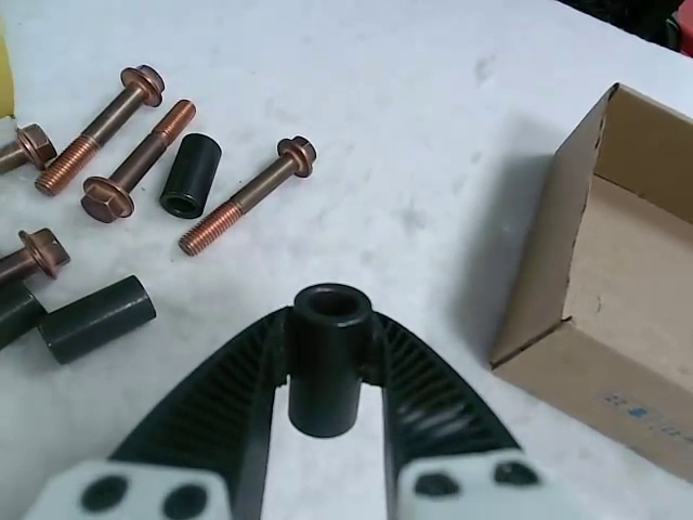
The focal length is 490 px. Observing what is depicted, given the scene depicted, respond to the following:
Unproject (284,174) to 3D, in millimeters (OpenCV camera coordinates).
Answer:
(-31, -38, 217)

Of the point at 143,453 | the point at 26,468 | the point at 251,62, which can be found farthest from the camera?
the point at 251,62

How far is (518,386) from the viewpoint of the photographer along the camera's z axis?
199 millimetres

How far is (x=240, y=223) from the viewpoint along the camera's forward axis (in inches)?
8.26

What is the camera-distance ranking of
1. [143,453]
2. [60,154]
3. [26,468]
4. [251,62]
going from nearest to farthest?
[143,453]
[26,468]
[60,154]
[251,62]

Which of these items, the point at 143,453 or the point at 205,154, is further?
the point at 205,154

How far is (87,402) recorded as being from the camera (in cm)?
16.2

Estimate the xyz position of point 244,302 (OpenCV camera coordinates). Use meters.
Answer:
(-0.043, 0.017, 0.192)

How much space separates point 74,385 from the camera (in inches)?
6.43

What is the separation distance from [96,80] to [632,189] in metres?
0.284

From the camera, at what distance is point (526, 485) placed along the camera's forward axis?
0.251ft

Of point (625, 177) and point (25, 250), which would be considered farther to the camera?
point (625, 177)

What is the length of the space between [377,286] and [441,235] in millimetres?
45

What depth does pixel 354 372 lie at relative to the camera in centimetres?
12.4

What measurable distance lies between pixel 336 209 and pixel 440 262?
0.176 ft

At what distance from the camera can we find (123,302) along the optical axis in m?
0.166

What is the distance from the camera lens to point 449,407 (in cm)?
9.6

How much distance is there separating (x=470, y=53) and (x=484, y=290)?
17.7 centimetres

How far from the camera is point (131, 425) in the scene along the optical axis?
0.161 metres

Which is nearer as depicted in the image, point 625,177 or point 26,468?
point 26,468

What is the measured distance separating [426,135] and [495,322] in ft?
0.364

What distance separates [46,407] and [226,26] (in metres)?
0.216

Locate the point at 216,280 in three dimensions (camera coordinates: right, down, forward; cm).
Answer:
(-5.5, 0.8, 19.4)
